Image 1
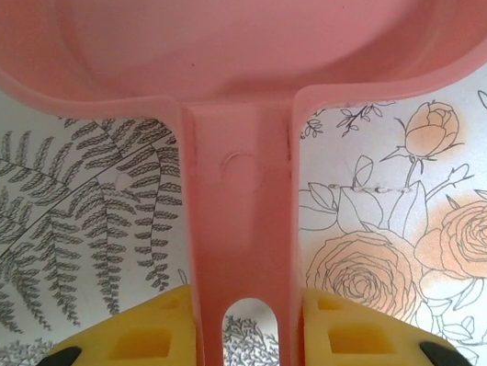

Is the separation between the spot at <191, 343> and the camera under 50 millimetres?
No
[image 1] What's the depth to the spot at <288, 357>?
It's 77 millimetres away.
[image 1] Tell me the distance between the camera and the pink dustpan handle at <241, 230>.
I'd say 76 millimetres.
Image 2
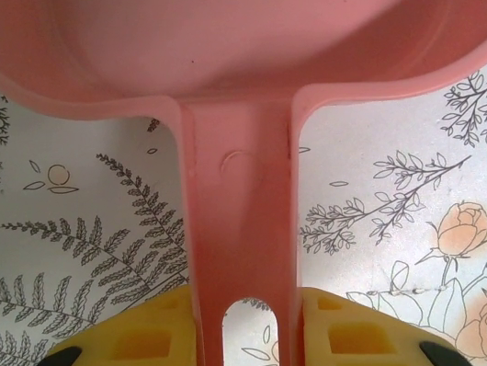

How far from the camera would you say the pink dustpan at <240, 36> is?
Close to 105 millimetres.
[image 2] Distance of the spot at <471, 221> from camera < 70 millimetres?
No
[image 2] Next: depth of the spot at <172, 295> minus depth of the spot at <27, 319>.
-46 millimetres.
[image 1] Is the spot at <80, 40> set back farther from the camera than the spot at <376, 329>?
Yes
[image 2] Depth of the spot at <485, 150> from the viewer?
That's 113 millimetres.
